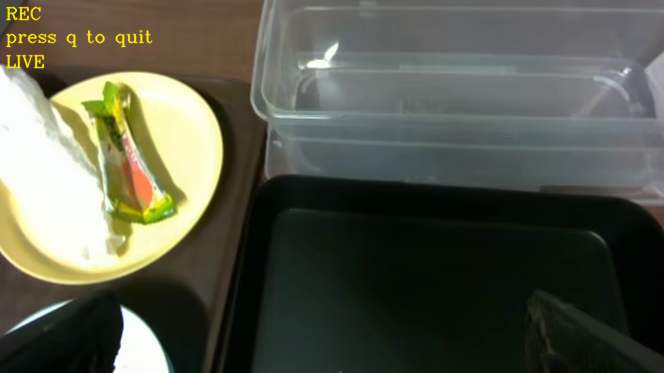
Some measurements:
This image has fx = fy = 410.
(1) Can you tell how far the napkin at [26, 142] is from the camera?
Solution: About 30.9 centimeters.
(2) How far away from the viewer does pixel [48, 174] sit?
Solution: About 30.6 centimeters.
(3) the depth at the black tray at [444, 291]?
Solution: About 29.1 centimeters.
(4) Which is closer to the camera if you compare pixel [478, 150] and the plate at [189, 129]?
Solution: Pixel [478, 150].
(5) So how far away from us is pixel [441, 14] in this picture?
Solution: About 31.6 centimeters.
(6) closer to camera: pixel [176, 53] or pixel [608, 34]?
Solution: Pixel [608, 34].
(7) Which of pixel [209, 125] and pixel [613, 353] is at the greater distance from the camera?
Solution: Pixel [209, 125].
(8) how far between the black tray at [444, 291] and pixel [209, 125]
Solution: About 22.4 centimeters.
